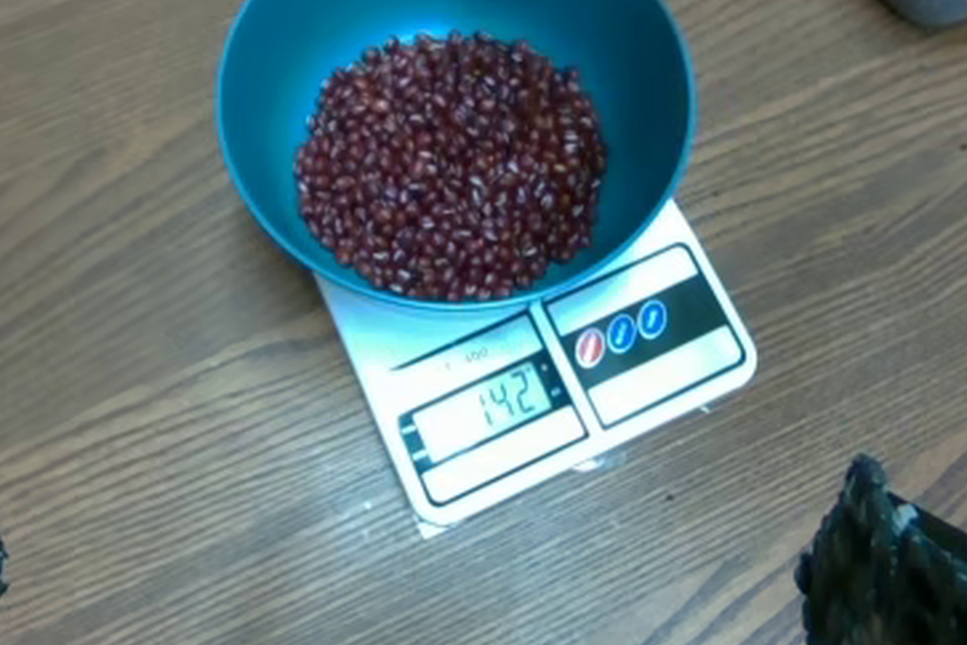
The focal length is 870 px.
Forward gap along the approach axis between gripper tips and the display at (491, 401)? about 8.1 inches
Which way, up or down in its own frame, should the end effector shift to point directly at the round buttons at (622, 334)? down
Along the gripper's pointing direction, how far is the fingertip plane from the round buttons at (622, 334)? about 8.8 inches
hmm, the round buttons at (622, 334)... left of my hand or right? right
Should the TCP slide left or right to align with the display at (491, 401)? right
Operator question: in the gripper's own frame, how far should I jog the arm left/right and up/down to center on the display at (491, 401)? right by 1.1 inches; down by 5.6 inches
